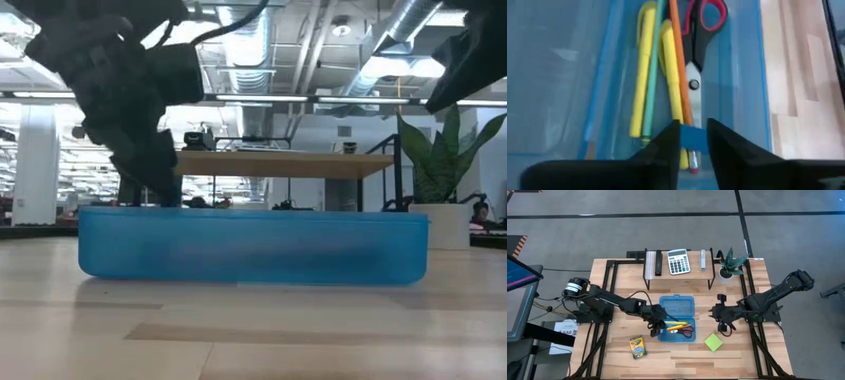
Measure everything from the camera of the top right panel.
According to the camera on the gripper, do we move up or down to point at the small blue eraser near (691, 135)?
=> Down
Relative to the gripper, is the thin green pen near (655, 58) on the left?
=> Yes
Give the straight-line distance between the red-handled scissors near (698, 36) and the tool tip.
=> Around 0.110 m
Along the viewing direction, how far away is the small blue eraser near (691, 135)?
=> Around 0.152 m
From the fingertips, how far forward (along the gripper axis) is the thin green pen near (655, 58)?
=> Around 0.070 m
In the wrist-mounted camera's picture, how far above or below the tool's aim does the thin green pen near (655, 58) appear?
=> 0.034 m up
